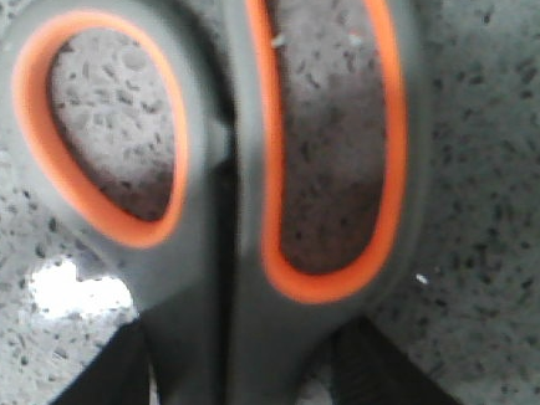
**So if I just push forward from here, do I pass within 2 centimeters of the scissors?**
Yes.

